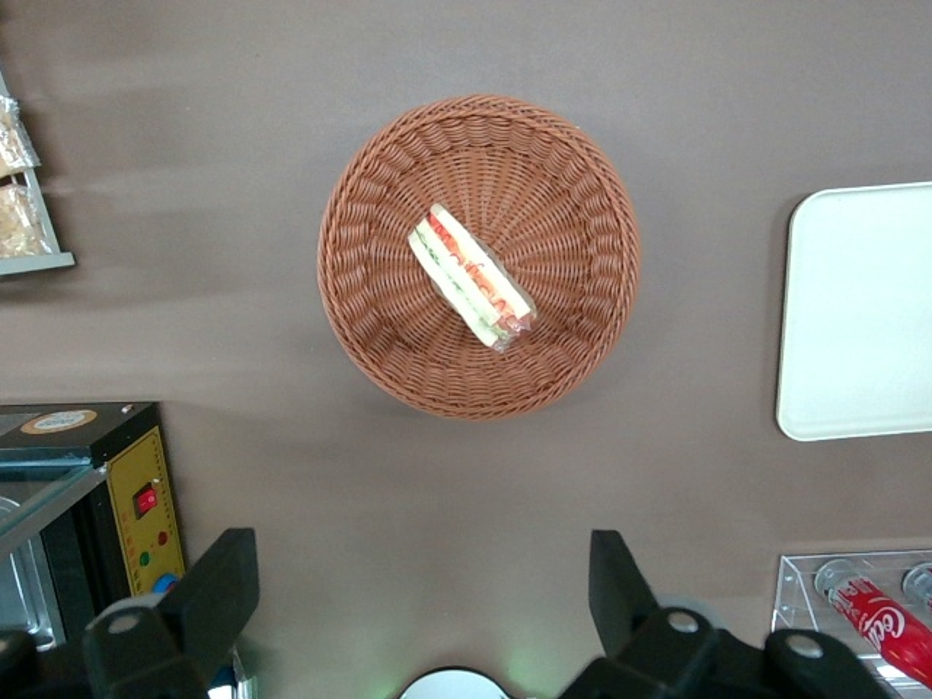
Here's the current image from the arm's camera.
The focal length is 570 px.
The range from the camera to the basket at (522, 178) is 53.1 centimetres.
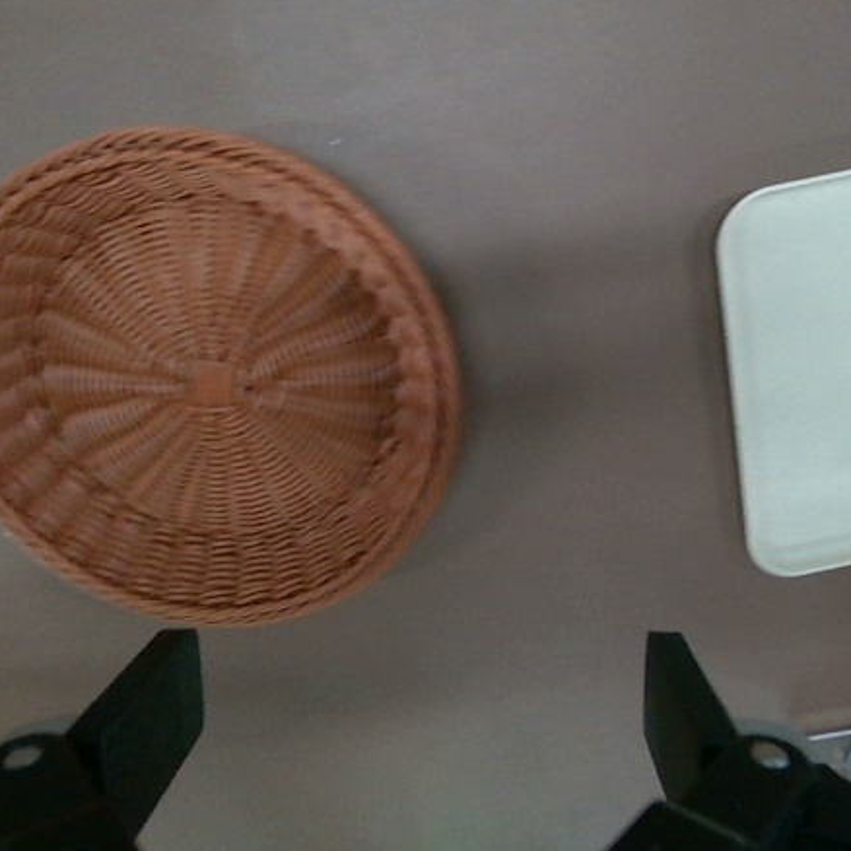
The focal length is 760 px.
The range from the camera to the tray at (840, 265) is 46.2 centimetres.
